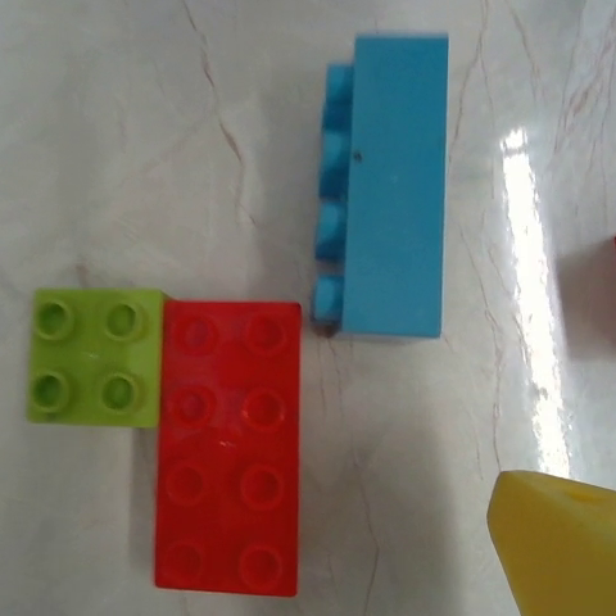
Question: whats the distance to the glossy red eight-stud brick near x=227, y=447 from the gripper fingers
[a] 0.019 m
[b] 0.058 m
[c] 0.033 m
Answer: [a]

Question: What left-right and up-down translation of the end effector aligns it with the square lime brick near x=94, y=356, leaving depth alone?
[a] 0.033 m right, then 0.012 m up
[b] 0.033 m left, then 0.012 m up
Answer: [b]

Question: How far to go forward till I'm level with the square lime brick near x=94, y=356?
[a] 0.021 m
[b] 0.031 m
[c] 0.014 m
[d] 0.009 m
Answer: [b]

